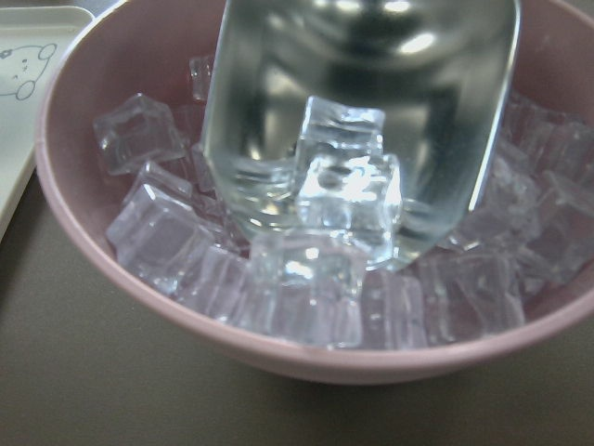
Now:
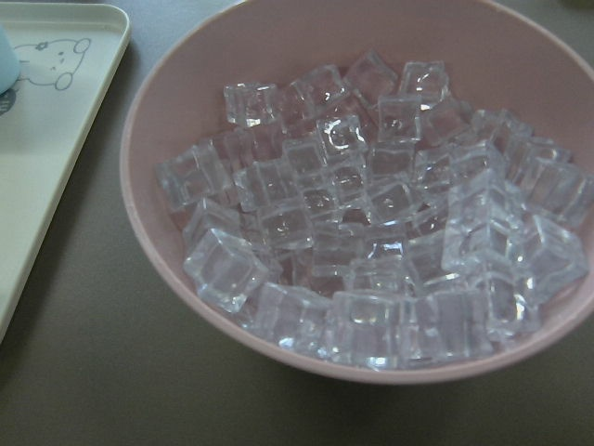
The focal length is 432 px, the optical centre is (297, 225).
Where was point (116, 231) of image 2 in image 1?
[72, 254]
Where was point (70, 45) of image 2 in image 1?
[34, 52]
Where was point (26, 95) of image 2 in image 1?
out of view
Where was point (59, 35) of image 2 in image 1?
[24, 41]
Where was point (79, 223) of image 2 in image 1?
[33, 245]
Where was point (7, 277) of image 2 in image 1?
out of view
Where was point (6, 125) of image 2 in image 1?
out of view
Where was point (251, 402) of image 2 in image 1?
out of view
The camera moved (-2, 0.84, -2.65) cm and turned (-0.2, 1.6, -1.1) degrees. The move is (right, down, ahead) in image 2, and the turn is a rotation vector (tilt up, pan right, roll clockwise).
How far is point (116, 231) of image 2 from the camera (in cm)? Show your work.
Same point in image 1: (72, 254)
Lens distortion: small
Without the rotation = (72, 254) rotated by (0.2, -1.6, 1.1) degrees = (56, 248)
Disparity in x = 56 - 116 = -60 px
Pixels from centre = 56 - 297 = -241 px
Depth = (focal length * move right - pixels from centre * move ahead) / disparity = (432 * (-2) - (-241) * (-2.65)) / (-60) = (-864 - 638.65) / (-60) = -1502.65 / (-60) = 25.0 cm
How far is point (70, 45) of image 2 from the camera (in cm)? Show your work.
Same point in image 1: (34, 52)
Lens distortion: small
Without the rotation = (34, 52) rotated by (0.2, -1.6, 1.1) degrees = (20, 42)
Disparity in x = 20 - 70 = -50 px
Pixels from centre = 20 - 297 = -277 px
Depth = (focal length * move right - pixels from centre * move ahead) / disparity = (432 * (-2) - (-277) * (-2.65)) / (-50) = (-864 - 734.05) / (-50) = -1598.05 / (-50) = 32.0 cm
